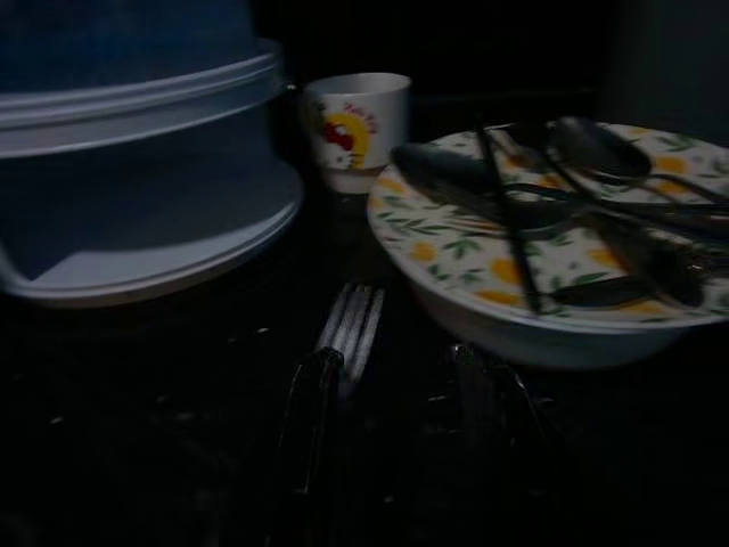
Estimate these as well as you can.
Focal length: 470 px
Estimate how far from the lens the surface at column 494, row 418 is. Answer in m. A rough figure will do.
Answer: 0.08 meters
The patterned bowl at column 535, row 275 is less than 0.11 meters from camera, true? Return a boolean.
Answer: false
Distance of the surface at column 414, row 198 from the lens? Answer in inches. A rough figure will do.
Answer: 10 inches
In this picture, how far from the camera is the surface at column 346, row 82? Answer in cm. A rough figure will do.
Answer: 38 centimeters
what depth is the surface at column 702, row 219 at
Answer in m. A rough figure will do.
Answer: 0.20 meters
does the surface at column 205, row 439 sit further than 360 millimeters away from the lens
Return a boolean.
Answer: false
